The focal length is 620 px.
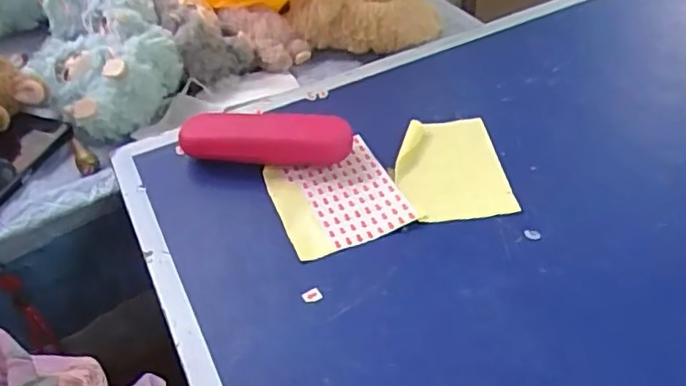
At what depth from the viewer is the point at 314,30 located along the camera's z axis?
0.69m

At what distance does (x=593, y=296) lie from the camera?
1.457 ft

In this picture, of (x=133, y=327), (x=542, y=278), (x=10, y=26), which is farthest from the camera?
(x=10, y=26)

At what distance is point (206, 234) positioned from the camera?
0.48 m

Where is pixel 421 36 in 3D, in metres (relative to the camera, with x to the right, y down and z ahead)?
(0.083, -0.167, 0.665)

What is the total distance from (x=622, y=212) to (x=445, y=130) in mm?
162

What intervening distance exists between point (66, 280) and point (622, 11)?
2.147 feet

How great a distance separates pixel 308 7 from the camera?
27.47 inches

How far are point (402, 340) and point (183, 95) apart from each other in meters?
0.36

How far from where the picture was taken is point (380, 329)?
423mm

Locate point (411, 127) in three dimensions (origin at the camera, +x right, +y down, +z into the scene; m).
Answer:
(0.061, -0.059, 0.561)

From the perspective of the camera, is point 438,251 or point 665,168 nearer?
point 438,251

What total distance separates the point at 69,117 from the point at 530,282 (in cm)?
45.5

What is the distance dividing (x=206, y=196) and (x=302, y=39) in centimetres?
25.8

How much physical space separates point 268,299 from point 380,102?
23.6cm

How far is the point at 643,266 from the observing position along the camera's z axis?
0.46 metres

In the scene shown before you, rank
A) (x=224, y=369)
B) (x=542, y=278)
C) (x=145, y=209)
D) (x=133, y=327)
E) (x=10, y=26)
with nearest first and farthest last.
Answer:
(x=224, y=369)
(x=542, y=278)
(x=145, y=209)
(x=133, y=327)
(x=10, y=26)

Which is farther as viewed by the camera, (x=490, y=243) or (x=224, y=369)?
(x=490, y=243)

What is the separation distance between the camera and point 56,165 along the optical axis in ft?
1.94

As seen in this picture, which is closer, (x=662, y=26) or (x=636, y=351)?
(x=636, y=351)

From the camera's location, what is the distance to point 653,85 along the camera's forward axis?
0.60m

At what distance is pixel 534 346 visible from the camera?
0.42 meters

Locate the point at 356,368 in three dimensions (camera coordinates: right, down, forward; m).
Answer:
(0.008, 0.113, 0.401)
